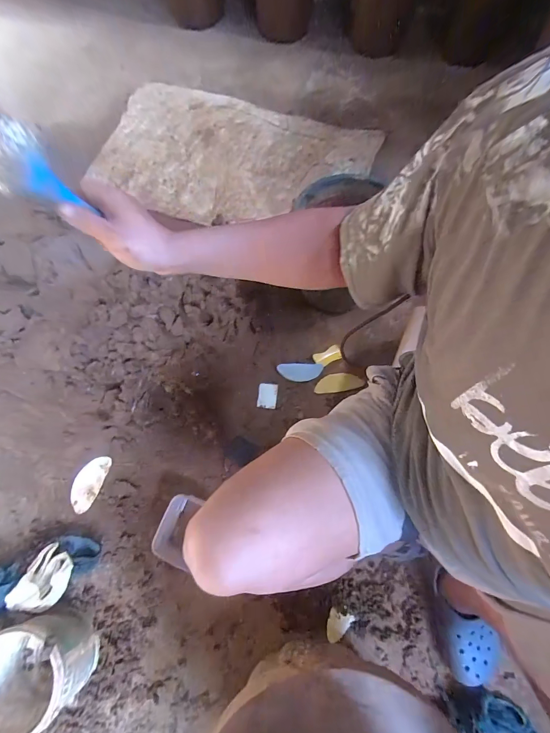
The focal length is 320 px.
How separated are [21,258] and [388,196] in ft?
2.83

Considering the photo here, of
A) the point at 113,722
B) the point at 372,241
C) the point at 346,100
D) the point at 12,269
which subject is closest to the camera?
the point at 372,241

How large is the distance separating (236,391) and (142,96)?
112.9 cm

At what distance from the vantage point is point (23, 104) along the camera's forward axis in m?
1.32

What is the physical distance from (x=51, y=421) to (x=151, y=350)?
0.33m

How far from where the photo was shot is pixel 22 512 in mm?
717

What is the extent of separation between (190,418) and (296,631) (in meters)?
0.51

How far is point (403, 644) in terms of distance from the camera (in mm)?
616

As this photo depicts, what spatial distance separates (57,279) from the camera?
0.82 metres

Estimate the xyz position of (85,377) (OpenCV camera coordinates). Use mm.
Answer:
(-454, 34, 758)

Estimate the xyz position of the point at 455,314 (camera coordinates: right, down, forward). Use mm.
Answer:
(136, -36, 254)

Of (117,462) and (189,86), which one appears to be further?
(189,86)

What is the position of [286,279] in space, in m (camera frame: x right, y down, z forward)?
(0.014, -0.118, 0.474)

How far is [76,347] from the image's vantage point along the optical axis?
0.75 m

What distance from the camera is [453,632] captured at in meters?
0.58

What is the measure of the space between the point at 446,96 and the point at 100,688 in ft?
5.71

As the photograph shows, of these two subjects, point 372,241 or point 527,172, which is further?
point 372,241

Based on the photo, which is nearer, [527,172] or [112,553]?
[527,172]

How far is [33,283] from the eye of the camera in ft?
2.63

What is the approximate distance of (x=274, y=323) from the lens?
0.84m

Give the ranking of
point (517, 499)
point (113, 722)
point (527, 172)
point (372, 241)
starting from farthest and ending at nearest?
1. point (113, 722)
2. point (372, 241)
3. point (517, 499)
4. point (527, 172)

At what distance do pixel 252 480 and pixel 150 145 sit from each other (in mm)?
1219

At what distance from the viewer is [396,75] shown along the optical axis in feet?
3.69
